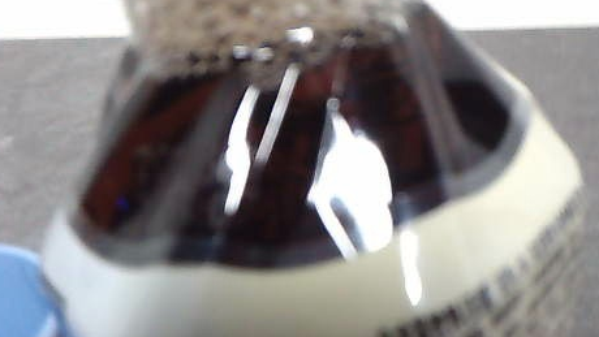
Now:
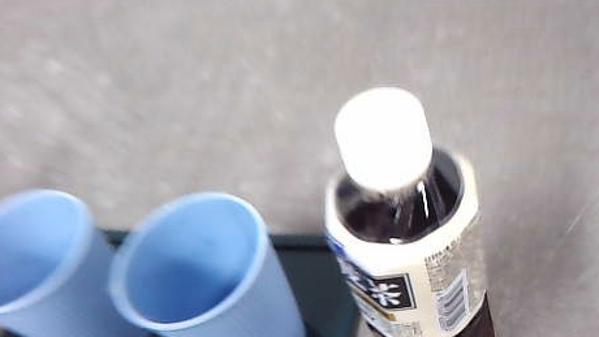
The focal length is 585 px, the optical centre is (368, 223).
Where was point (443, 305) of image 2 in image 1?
out of view
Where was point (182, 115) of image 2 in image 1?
hidden
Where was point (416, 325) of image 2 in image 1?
out of view
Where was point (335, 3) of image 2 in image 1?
hidden
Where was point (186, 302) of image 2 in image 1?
out of view
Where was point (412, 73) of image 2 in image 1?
hidden
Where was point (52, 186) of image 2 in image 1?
out of view
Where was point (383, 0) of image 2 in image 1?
hidden
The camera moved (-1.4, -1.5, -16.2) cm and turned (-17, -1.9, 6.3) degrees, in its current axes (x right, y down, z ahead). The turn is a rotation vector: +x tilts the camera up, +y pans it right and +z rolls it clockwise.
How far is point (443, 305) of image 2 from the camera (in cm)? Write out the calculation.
Match in image 1: out of view, so can't triangulate
Depth ≈ 23.9 cm
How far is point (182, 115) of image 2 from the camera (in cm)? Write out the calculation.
Match in image 1: hidden, so can't triangulate
Depth ≈ 54.3 cm
